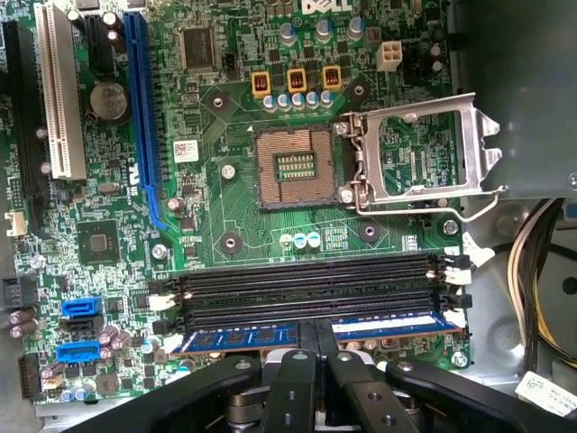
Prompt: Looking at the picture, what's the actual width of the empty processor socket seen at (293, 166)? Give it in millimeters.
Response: 39

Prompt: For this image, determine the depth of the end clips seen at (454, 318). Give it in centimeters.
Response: 17.3

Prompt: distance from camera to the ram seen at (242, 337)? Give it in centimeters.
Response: 17.5

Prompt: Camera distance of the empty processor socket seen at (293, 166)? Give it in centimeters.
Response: 18.8

